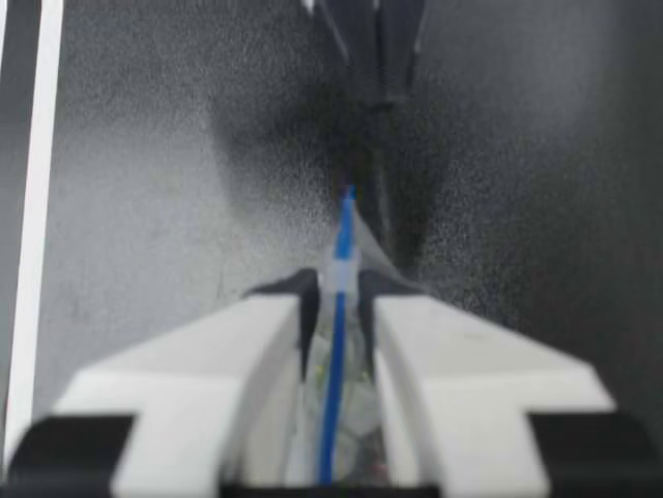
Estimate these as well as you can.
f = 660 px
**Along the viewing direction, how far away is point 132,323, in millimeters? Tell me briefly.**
Depth: 290 millimetres.

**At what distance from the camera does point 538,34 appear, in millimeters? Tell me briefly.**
Depth: 320 millimetres.

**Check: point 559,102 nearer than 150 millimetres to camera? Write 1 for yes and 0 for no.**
0

